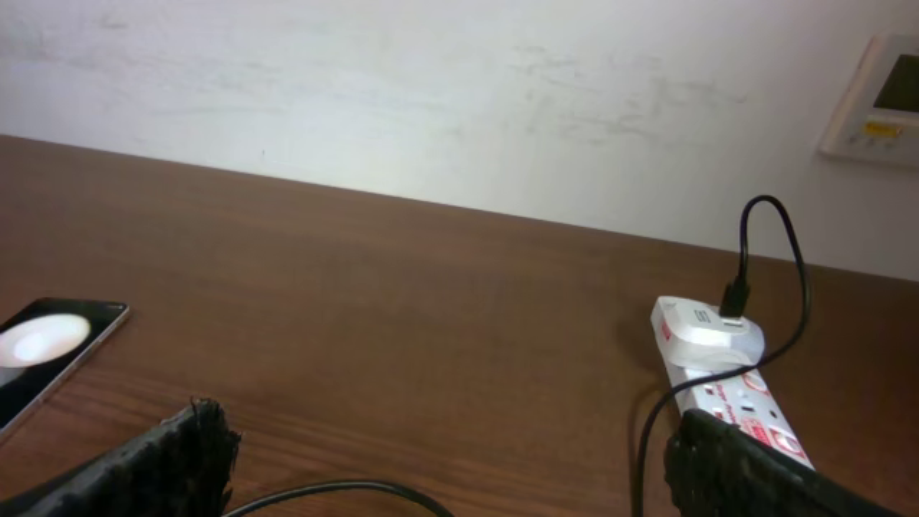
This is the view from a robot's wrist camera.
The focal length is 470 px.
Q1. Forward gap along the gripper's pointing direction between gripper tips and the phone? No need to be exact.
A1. ~21 cm

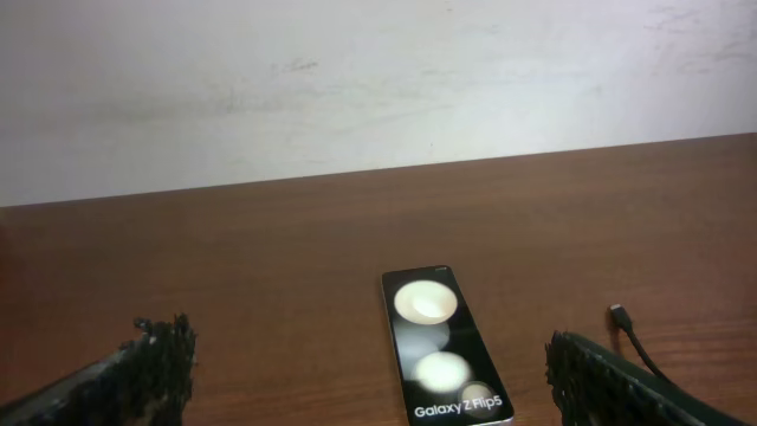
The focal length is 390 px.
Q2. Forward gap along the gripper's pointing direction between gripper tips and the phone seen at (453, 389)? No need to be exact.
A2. ~12 cm

